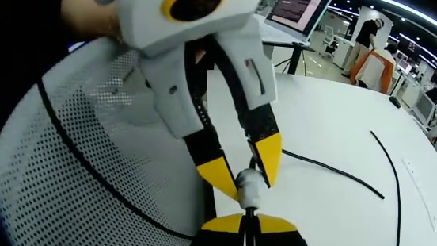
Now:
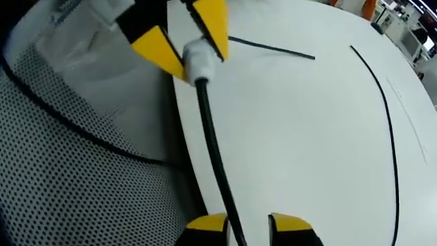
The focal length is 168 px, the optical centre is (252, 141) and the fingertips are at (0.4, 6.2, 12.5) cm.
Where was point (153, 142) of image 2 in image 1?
[185, 218]
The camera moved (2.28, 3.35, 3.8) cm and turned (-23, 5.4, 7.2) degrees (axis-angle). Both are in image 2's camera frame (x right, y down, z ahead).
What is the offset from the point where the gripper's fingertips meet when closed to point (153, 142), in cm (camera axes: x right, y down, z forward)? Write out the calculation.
Match in image 1: (185, 218)
Lens distortion: too large to triangulate
Depth by eye: about 19.1 cm
Right of the camera: about -12.9 cm
Down from the camera: about 0.1 cm
From the fingertips = (right, down, depth) - fingertips = (-12.9, 0.1, 19.1) - (0.4, 6.2, 12.5) = (-13.3, -6.1, 6.6) cm
Between the fingers? no
